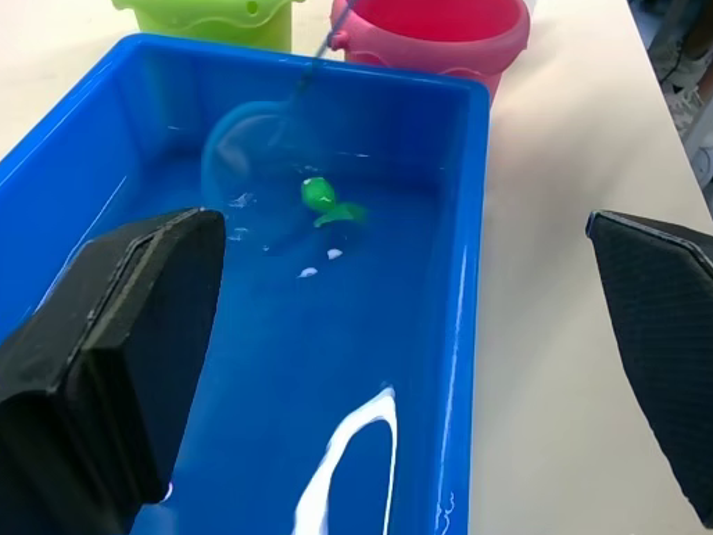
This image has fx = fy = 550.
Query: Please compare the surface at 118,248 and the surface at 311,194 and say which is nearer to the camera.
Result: The surface at 118,248.
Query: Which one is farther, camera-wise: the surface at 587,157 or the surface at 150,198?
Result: The surface at 587,157.
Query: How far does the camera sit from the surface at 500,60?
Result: Around 275 millimetres.
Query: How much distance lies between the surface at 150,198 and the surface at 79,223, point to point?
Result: Around 40 millimetres.
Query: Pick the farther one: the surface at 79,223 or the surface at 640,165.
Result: The surface at 640,165.
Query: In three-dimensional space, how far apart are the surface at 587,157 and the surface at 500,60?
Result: Around 124 millimetres.
